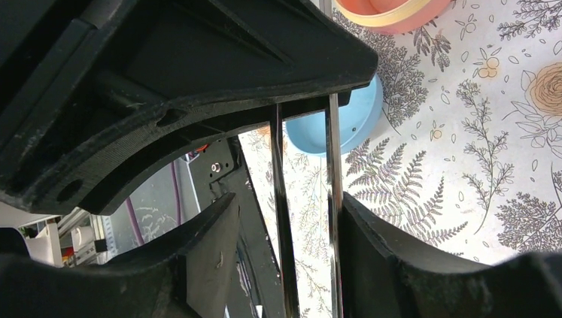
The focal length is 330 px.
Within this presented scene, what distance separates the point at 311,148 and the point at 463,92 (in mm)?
149

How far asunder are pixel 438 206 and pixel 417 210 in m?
0.019

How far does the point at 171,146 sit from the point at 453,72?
0.259 meters

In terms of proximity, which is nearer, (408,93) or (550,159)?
(550,159)

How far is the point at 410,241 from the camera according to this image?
8.7 cm

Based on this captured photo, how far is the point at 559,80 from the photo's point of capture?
237mm

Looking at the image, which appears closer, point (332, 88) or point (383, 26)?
point (332, 88)

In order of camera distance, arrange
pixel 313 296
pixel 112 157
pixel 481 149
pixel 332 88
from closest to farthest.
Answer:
pixel 112 157, pixel 332 88, pixel 481 149, pixel 313 296

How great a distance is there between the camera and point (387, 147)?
32.4 cm

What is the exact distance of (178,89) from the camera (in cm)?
10.0

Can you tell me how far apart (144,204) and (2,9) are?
608 mm

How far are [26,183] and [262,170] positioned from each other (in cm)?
35.8

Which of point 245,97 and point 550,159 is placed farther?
point 550,159

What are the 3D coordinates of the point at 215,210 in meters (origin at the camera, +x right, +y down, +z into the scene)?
(-0.023, 0.019, 0.117)

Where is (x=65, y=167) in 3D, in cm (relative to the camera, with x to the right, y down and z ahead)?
(-5.4, 0.2, 8.1)

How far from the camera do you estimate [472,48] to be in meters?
0.273

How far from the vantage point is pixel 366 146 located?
0.339 m

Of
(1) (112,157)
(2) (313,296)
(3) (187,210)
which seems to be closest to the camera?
(1) (112,157)

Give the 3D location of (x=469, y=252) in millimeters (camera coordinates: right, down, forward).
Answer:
(164, 81, 279)

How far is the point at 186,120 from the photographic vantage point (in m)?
0.106

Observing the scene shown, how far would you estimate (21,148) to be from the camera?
0.254ft

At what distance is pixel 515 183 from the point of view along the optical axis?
0.256 m
